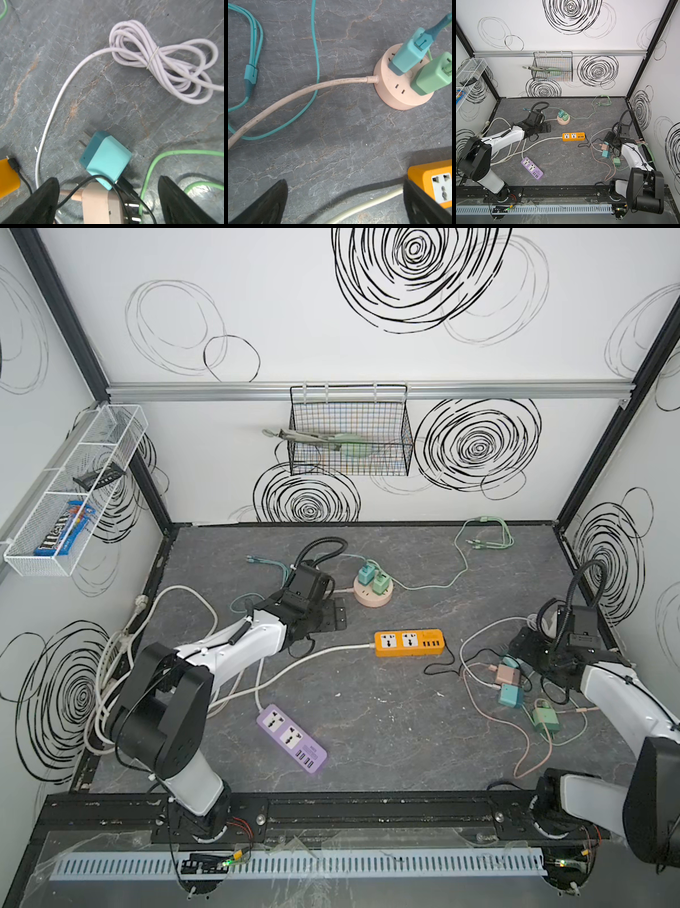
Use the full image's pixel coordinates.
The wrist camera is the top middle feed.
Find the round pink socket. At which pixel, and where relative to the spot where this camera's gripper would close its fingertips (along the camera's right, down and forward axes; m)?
(396, 91), offset (0.083, -0.082, 0.095)

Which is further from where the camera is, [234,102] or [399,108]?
[399,108]

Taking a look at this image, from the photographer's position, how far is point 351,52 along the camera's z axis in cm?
22.1

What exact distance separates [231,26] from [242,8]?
0.095 ft

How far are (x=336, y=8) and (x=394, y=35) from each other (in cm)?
11.9

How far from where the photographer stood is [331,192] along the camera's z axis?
173 mm

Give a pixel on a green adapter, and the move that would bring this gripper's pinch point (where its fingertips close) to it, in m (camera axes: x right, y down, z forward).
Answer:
[433, 75], offset (0.115, -0.095, 0.061)

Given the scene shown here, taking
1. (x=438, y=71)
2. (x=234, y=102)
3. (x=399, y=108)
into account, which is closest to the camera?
(x=438, y=71)

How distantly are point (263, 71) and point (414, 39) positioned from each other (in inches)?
8.23

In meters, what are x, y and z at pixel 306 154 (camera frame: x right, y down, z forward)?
(-0.046, 0.055, 0.178)

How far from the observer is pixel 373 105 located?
20.9 centimetres

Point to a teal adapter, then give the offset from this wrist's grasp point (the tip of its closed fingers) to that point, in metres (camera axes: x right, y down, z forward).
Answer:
(406,56), offset (0.083, -0.119, 0.066)

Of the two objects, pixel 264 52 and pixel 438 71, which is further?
pixel 264 52

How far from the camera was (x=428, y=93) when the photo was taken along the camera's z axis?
19.5 cm

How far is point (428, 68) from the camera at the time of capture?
172 millimetres

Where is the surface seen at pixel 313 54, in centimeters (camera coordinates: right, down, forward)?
(-4.3, -8.7, 20.8)

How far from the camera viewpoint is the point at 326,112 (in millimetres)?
193

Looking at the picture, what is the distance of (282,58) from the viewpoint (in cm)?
19.8

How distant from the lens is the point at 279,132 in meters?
0.18

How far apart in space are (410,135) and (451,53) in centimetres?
20.6
